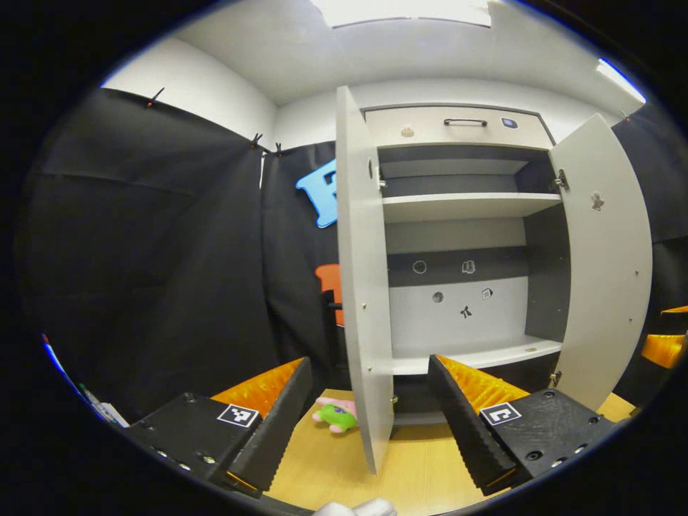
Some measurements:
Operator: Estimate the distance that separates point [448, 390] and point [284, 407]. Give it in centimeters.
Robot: 8.5 centimeters.
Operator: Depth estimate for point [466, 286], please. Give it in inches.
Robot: 26.6 inches.
